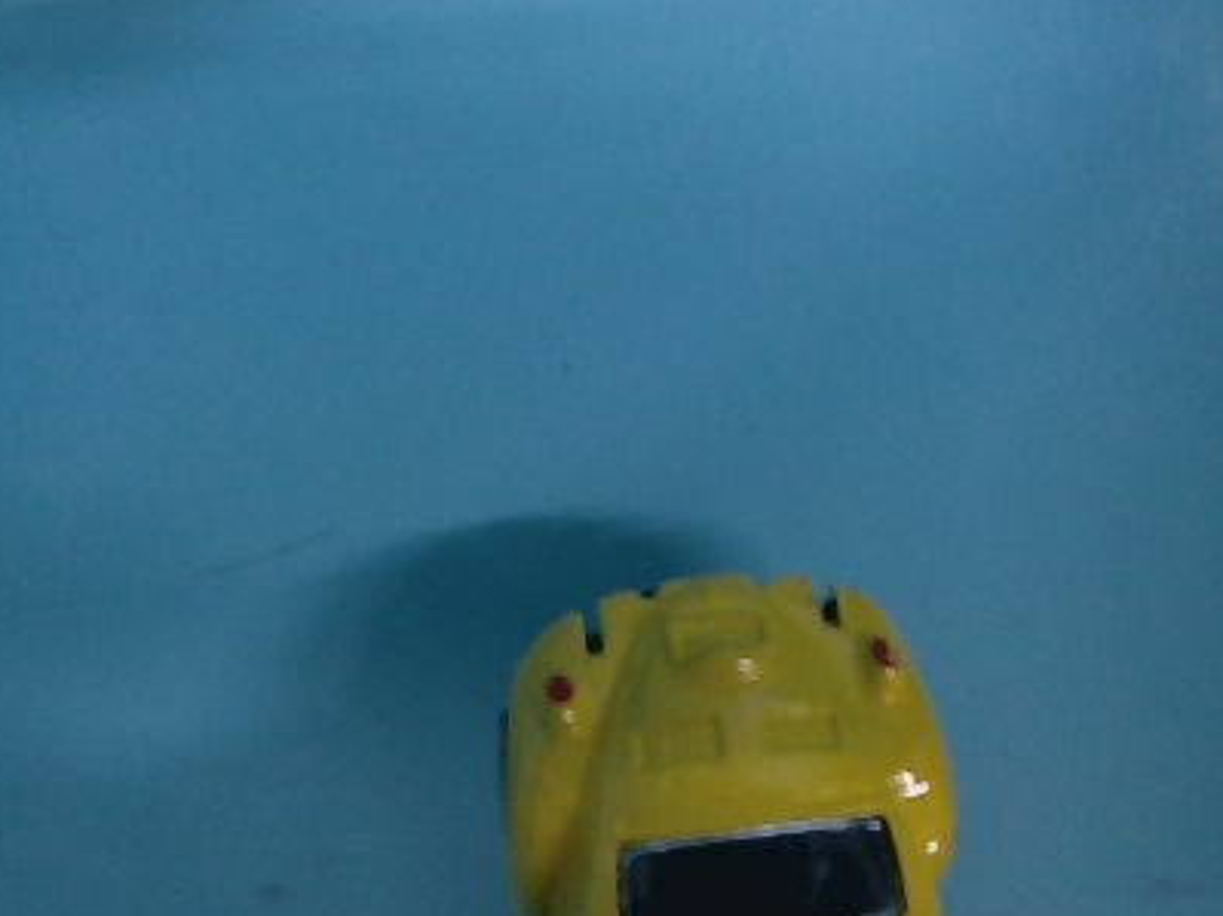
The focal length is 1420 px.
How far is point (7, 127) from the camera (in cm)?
16.1
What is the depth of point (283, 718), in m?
0.179
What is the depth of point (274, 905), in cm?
18.5
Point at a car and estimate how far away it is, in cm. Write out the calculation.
Position in the image: (727, 788)
Edge pixels: (510, 850), (951, 850)
Apparent size = 951 − 510 = 441 px
True size ≈ 4.1 cm
Depth = focal length × true size ÷ apparent size = 1420 × 4.1 ÷ 441 = 13.2 cm
